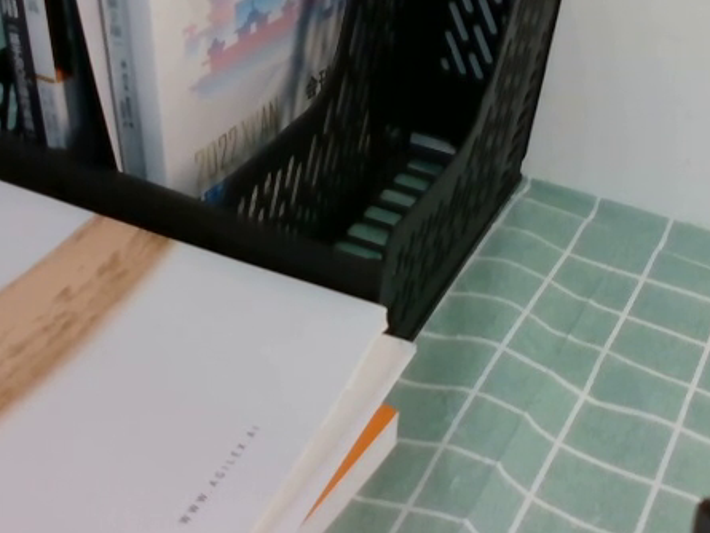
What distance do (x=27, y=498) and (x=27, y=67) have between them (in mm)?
224

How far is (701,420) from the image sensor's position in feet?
1.552

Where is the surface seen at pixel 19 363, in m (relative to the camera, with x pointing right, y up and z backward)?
(-0.129, -0.037, -0.374)

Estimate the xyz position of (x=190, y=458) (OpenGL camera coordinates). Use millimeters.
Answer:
(-58, -68, -342)

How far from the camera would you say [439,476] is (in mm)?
422

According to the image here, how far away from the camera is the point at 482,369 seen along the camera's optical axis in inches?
18.90

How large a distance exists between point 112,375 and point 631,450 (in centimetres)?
24.1

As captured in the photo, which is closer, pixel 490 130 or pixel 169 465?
pixel 169 465

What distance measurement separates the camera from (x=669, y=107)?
57.4cm

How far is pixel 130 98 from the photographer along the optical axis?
448mm

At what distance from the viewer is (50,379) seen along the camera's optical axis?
1.207 feet

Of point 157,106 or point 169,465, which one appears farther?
point 157,106

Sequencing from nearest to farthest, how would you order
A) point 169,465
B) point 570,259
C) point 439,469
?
1. point 169,465
2. point 439,469
3. point 570,259

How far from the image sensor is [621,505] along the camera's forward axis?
1.394ft

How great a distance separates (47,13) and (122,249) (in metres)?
0.110

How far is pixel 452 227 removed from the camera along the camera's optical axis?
1.644 ft

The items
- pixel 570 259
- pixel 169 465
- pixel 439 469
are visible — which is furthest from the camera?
pixel 570 259

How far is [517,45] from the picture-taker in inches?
19.70

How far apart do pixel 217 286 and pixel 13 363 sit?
88 millimetres

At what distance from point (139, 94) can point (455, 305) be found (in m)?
0.198

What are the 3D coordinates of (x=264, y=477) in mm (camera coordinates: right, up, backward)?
(-32, -75, -337)

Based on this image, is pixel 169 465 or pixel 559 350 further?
pixel 559 350

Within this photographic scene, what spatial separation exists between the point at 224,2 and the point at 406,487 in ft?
0.792
